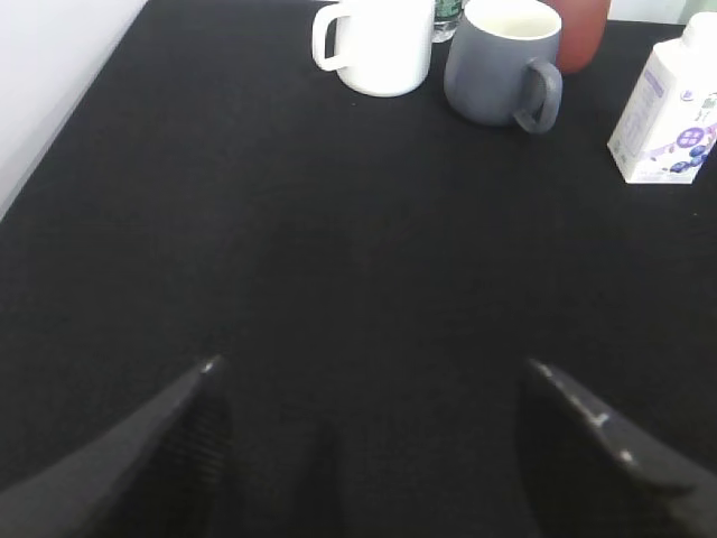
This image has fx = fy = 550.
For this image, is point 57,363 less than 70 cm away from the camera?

yep

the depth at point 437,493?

27.4 cm.

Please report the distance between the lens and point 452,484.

Depth: 27.7 cm.

